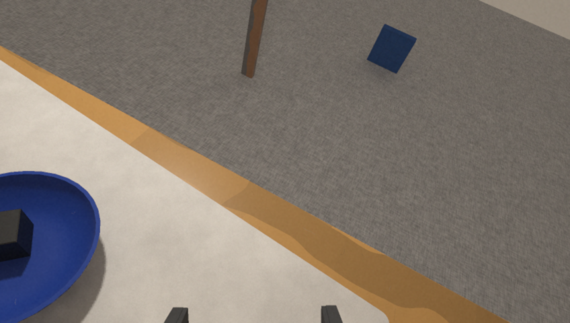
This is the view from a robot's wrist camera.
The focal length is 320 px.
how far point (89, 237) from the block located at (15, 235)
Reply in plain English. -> Around 4.5 cm, point to point.
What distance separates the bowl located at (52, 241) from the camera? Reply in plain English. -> Close to 25.1 cm.
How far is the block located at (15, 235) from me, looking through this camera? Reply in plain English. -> Roughly 22.3 cm from the viewpoint.
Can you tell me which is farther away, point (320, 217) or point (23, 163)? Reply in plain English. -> Probably point (320, 217).
